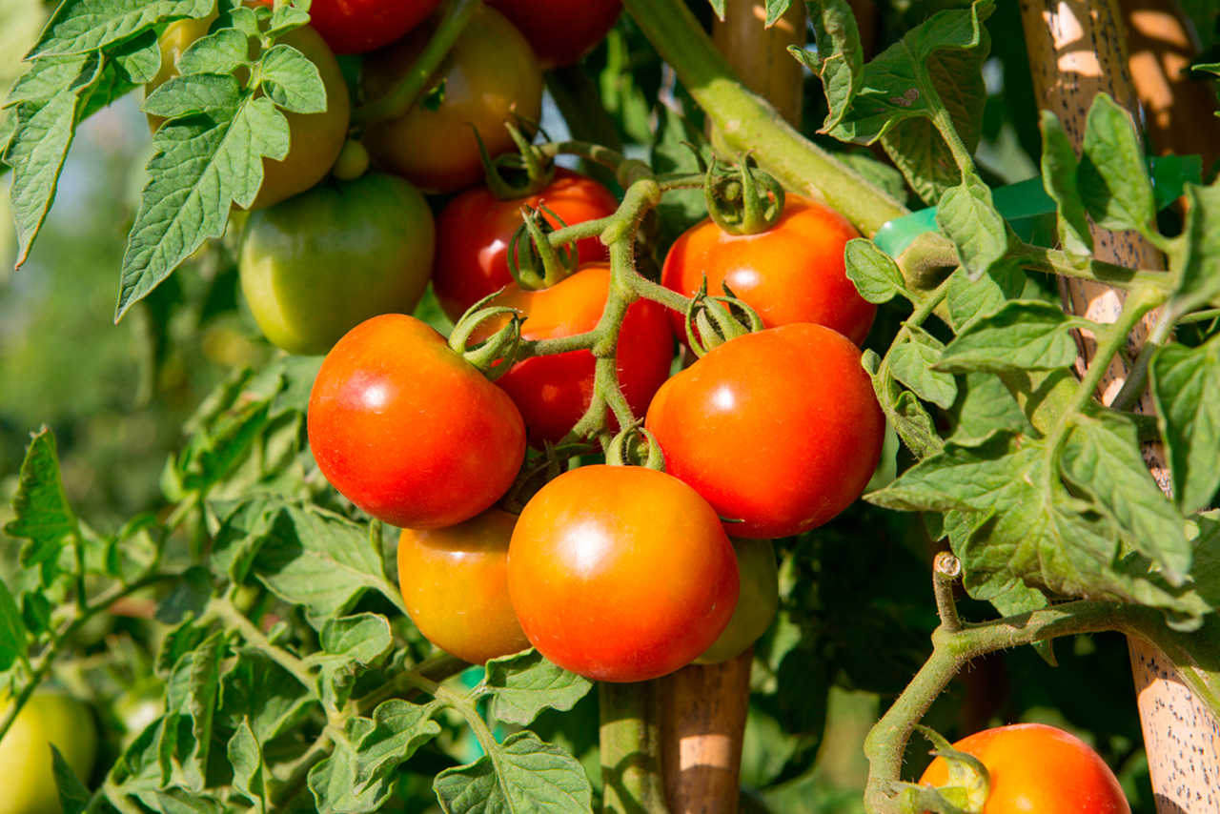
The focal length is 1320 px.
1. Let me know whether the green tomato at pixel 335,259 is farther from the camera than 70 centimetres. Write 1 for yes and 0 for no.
0
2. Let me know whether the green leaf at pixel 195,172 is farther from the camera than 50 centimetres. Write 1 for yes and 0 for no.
0
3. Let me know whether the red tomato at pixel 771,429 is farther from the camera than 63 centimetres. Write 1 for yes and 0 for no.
0
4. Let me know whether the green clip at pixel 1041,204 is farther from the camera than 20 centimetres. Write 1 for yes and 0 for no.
1
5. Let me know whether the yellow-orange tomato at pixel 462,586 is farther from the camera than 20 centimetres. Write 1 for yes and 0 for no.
1
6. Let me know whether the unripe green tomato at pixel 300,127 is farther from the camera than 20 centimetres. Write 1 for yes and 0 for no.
1
